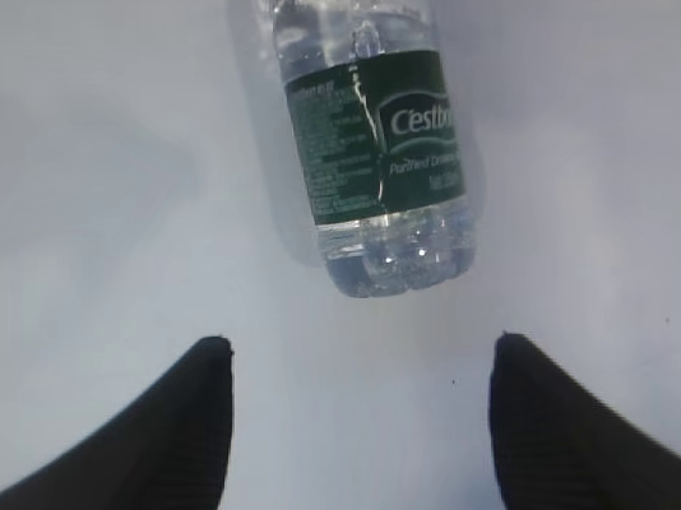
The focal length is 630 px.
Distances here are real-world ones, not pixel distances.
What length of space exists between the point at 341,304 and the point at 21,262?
0.134 m

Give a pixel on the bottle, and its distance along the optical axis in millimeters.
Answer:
(381, 123), 208 millimeters

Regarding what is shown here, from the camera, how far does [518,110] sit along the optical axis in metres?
0.267

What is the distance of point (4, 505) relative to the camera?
6.9cm

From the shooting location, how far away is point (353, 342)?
0.911 feet

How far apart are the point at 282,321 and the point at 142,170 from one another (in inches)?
3.44

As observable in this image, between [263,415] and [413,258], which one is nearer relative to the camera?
[413,258]

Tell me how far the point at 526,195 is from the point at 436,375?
0.089 metres

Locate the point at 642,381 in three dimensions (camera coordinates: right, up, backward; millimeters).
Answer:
(136, -57, -288)

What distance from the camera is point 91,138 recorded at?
0.259m

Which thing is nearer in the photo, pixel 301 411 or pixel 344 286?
pixel 344 286

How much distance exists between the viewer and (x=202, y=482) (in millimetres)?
102

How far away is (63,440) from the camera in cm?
27.6

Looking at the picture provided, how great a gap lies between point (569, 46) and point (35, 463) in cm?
28.9

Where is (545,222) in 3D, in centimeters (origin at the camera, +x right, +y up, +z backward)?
(9.0, 1.4, -27.5)

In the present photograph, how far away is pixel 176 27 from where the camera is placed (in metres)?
0.254

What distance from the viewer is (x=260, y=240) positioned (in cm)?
26.9

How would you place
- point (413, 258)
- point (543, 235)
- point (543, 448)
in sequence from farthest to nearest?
1. point (543, 235)
2. point (413, 258)
3. point (543, 448)
